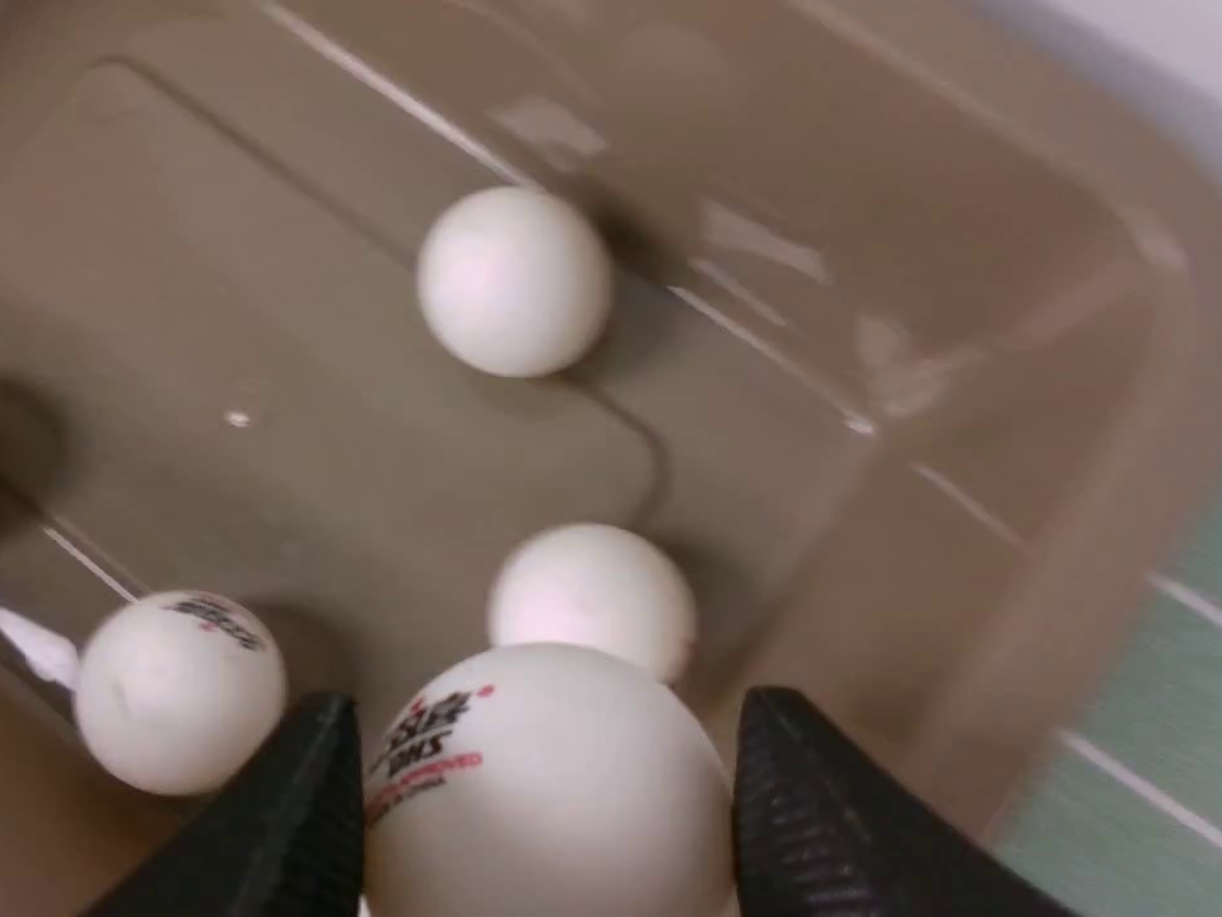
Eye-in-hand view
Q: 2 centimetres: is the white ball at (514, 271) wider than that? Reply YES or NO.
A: YES
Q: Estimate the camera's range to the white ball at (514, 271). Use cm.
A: 23.4
